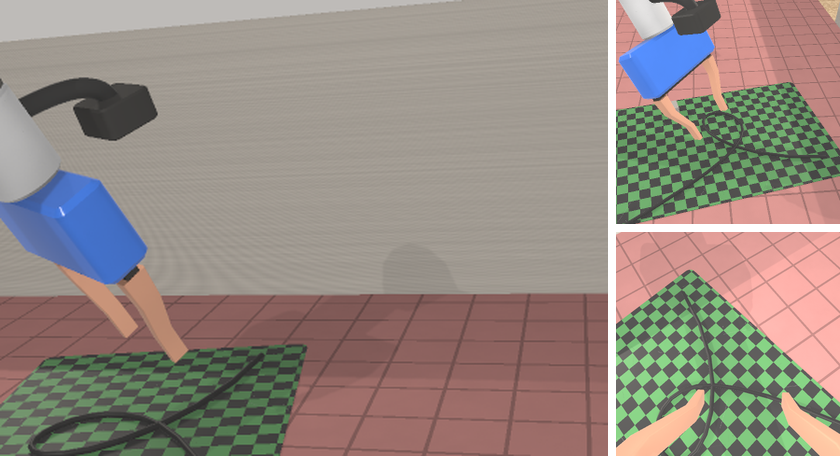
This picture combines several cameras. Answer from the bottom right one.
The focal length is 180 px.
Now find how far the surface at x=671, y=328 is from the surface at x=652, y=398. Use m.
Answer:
0.105 m.
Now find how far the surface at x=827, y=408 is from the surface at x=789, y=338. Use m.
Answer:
0.104 m.
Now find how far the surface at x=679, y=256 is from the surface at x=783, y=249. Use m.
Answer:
0.186 m.
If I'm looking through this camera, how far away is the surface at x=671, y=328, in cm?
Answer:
28.1 cm.
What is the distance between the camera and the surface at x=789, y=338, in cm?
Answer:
25.6 cm.
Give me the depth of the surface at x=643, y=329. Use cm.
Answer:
28.6 cm.
